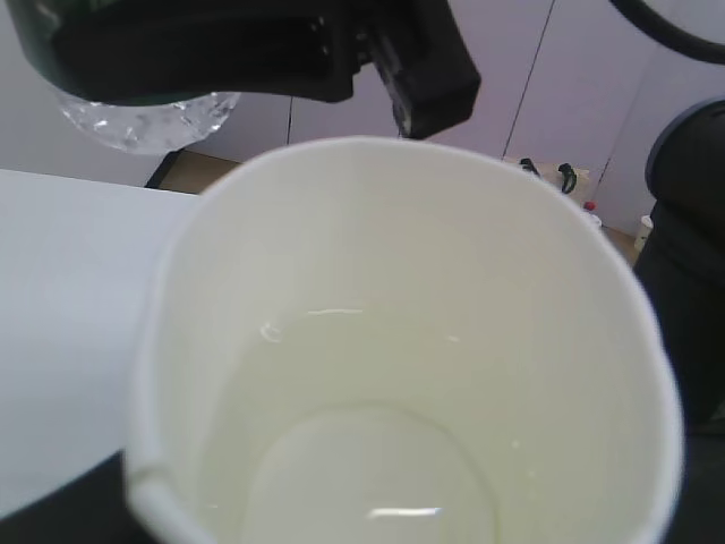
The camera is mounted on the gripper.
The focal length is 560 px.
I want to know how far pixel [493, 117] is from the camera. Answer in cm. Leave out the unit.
203.6
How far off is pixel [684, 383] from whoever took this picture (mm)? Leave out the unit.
303
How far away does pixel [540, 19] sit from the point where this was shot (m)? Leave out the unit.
1.856
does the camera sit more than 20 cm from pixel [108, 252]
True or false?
True
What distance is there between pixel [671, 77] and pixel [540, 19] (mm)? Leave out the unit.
517
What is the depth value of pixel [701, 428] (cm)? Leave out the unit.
30.8
